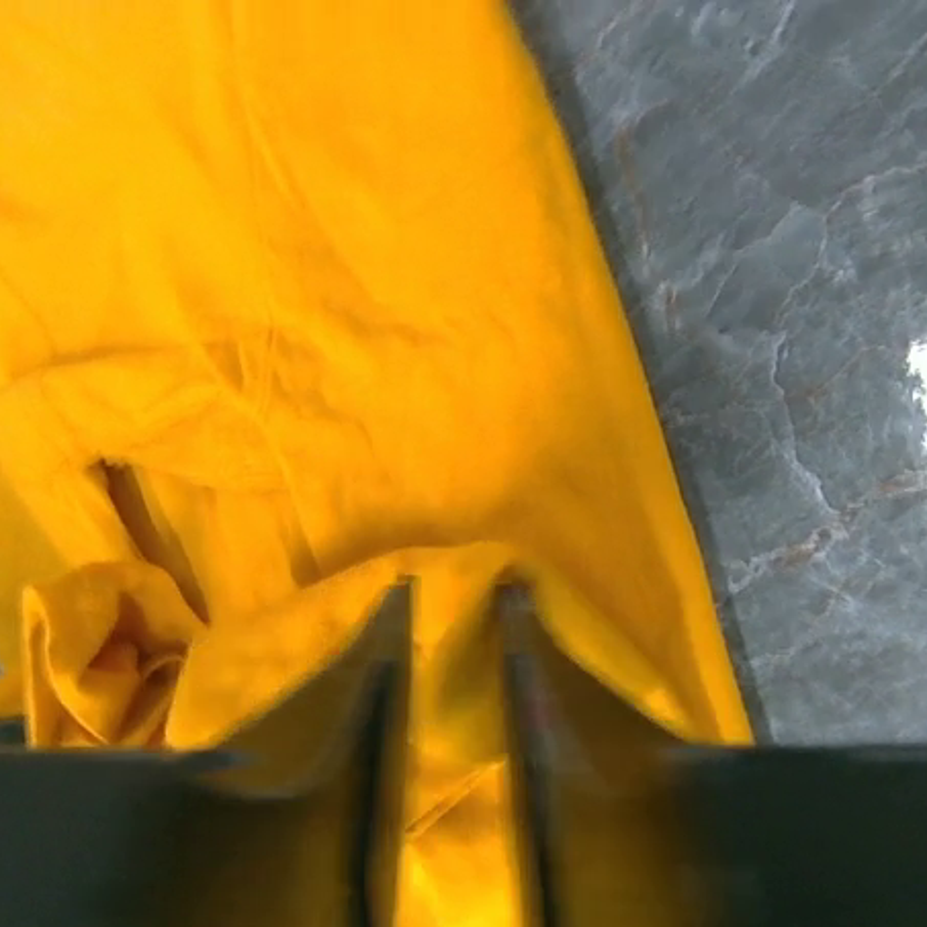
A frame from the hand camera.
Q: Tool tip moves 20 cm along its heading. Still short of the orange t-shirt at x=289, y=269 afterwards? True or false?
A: false
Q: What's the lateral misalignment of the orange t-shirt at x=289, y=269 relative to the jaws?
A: left: 3.8 cm
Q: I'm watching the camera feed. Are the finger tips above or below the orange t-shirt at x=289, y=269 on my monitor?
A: below
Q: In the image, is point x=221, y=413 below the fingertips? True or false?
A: false
